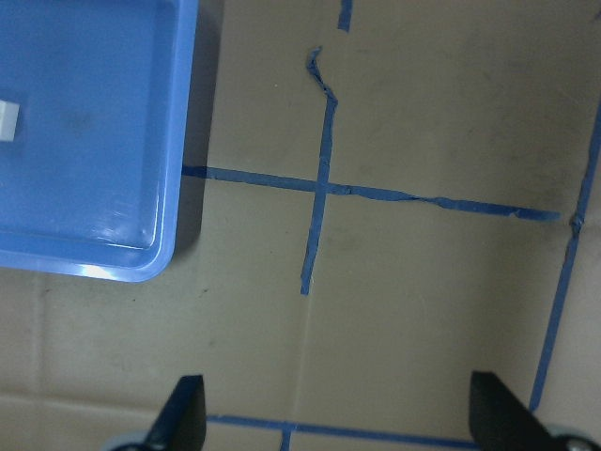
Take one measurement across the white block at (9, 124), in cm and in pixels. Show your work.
True size ≈ 3.3 cm
Edges: (9, 102), (9, 141)
Size in the image = 141 - 102 = 39 px
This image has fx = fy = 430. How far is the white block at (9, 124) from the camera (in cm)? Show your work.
Distance from the camera = focal length · true size / size in the image = 430 · 3.3 / 39 = 36.4 cm
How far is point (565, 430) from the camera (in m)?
0.435
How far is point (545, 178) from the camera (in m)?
0.394
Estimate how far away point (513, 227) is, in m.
0.400
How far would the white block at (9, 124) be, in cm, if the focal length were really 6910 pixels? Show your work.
Distance from the camera = focal length · true size / size in the image = 6910 · 3.3 / 39 = 584.7 cm
